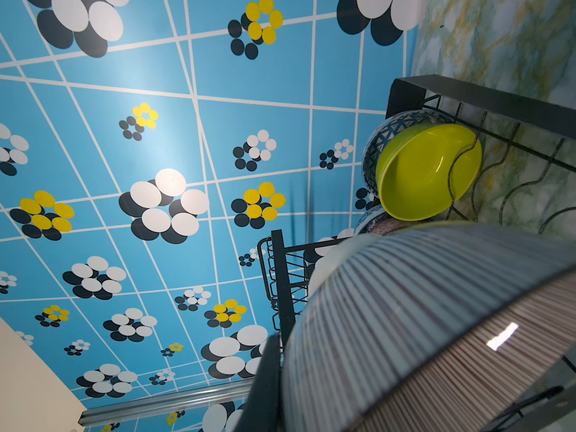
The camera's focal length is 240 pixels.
Can you estimate how wide the lime green bowl located at column 422, row 172 actually is? That'd be about 11.4 centimeters.
the lime green bowl located at column 422, row 172 vs the ribbed bowl located at column 426, row 318, which is further away I'd go with the lime green bowl.
